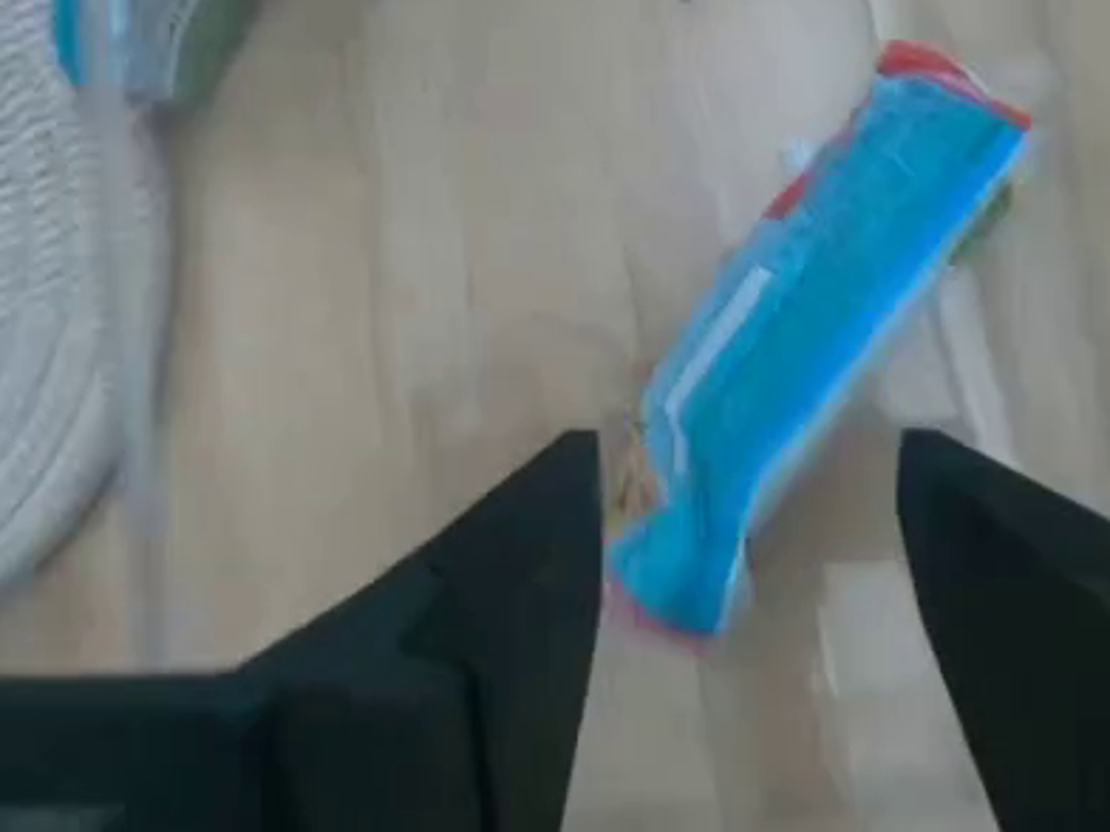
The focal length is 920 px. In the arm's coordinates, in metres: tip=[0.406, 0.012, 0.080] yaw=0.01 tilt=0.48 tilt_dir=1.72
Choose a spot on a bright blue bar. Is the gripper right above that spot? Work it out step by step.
Bright blue bar: at (816, 329)
Going straight down, the gripper lands at: (751, 466)
Error right in the image ≈ 0.012 m
Error up in the image ≈ 0.025 m
Image right, in the arm's axes = (cos(yaw), sin(yaw)) = (cos(0.01), sin(0.01)) = (1.000, 0.010)
Image up, in the arm's axes = (-sin(yaw), cos(yaw)) = (-0.010, 1.000)
Move = error right · image right + error up · image up = 0.012 · (1.000, 0.010) + 0.025 · (-0.010, 1.000) = (0.012, 0.025) m
Target = tip + move = (0.406, 0.012) + (0.012, 0.025) = (0.418, 0.037) m
Length of the move = √(0.012² + 0.025²) = 0.028 m
Lined up (within 0.02 m)? 0.028 ≥ 0.02, so no
